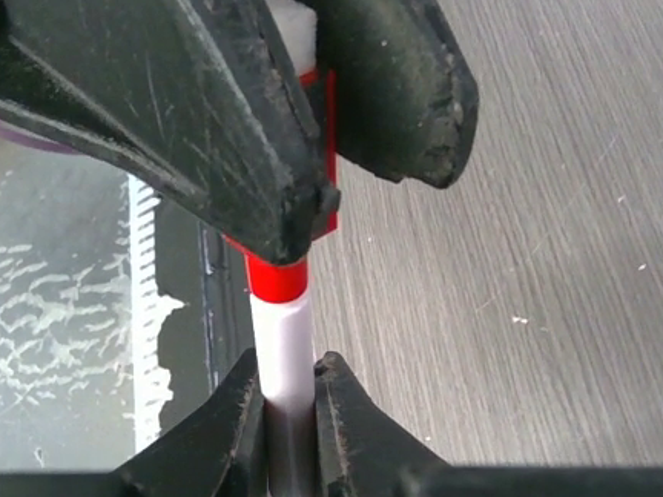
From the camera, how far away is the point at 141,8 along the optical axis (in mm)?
69

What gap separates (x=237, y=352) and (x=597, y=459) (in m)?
0.207

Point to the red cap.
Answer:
(283,278)

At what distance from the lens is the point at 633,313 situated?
29.1 cm

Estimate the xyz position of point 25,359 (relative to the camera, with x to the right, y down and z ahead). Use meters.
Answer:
(-0.238, 0.086, 0.501)

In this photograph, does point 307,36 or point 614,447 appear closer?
point 307,36

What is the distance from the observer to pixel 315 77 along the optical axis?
8.0 cm

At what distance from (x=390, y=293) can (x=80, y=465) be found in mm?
245

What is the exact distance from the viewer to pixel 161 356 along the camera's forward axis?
424 millimetres

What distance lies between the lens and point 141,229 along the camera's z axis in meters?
0.478

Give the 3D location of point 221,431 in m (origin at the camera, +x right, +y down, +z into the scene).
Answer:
(-0.016, 0.026, 0.093)

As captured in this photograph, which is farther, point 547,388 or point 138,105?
point 547,388

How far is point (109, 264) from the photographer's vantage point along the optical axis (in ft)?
1.586

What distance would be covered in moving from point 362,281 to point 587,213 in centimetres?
12.0

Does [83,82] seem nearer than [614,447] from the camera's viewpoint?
Yes

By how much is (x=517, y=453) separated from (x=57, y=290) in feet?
1.212

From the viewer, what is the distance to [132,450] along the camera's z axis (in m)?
0.411

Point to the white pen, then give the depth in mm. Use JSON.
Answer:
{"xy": [287, 370], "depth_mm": 108}

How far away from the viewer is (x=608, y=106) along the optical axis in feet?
1.080
